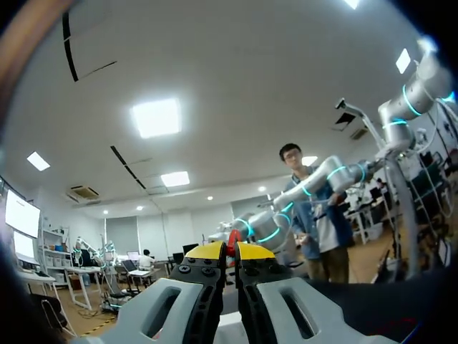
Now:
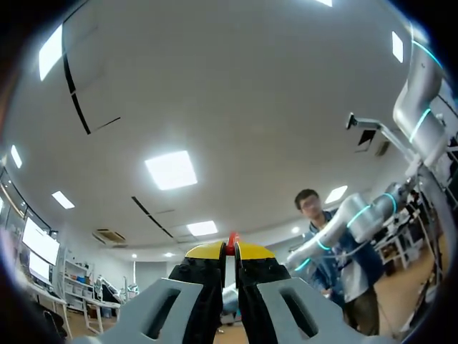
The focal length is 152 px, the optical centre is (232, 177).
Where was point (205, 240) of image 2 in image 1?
[176, 192]
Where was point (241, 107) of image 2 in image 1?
[238, 66]
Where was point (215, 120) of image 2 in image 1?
[211, 74]
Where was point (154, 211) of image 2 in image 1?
[132, 160]
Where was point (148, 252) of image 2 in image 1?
[119, 207]
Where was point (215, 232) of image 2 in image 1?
[187, 183]
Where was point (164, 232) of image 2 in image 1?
[137, 183]
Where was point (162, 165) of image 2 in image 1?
[149, 113]
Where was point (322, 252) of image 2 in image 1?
[304, 197]
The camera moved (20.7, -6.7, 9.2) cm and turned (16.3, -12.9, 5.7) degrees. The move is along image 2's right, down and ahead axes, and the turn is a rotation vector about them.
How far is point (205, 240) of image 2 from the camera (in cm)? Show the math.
Match in image 1: (176, 192)
Lens distortion: too large to triangulate
Depth ~ 374.6 cm
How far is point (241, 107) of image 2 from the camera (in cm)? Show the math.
Match in image 1: (238, 66)
Lens distortion: too large to triangulate
Depth ~ 150.3 cm
